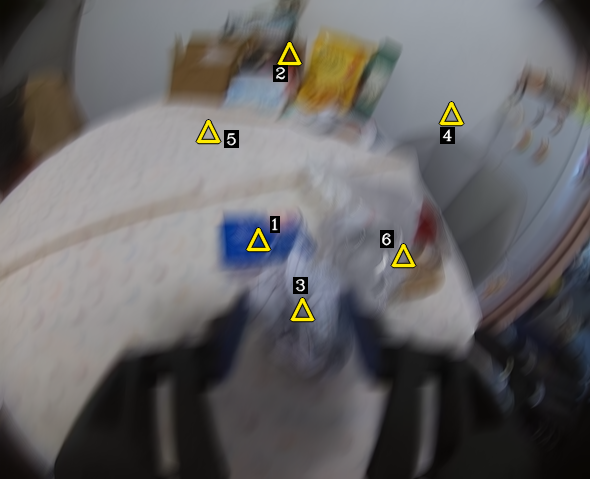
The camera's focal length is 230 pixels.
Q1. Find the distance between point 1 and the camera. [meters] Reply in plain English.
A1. Looking through the camera, point 1 is about 0.176 m away.

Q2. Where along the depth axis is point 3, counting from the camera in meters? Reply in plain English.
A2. Point 3 lies at roughly 0.111 m from the camera.

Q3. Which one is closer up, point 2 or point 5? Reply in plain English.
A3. In this photo, of point 2 and point 5, the one closer to the camera is point 5.

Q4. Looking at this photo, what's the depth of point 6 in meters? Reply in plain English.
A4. From the viewpoint of this photo, point 6 is 0.131 m away.

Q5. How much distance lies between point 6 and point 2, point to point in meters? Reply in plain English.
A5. The real-world distance between point 6 and point 2 is approximately 0.925 m.

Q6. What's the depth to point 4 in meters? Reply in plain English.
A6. The estimated depth of point 4 from the camera is 0.809 m.

